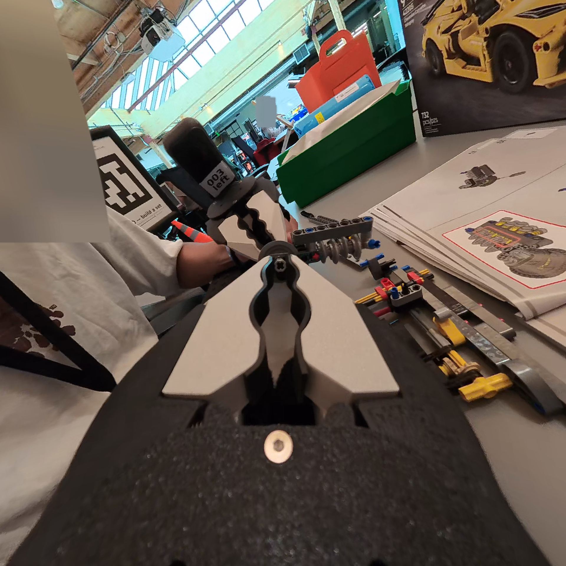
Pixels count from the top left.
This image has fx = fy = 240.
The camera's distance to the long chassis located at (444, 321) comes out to 16.0 centimeters.
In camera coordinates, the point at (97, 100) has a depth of 410.2 centimeters.
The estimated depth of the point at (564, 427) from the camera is 10.9 centimeters.
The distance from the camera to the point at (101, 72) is 386.9 centimeters.
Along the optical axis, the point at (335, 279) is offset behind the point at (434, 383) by 21.7 centimeters.
